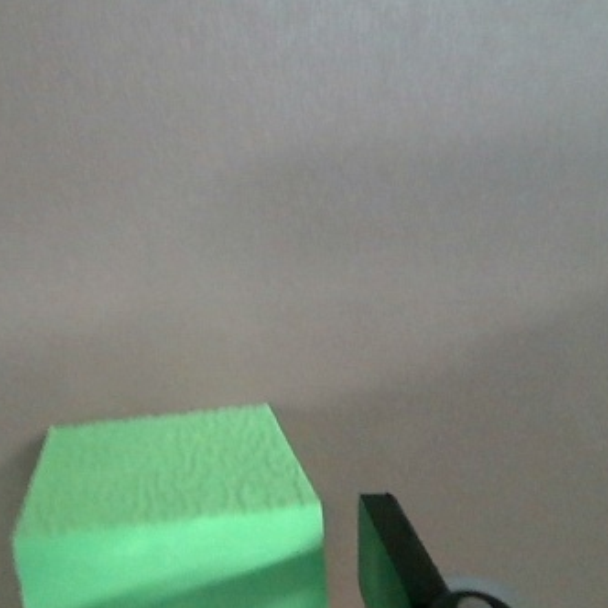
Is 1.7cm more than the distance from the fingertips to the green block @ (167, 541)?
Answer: nope
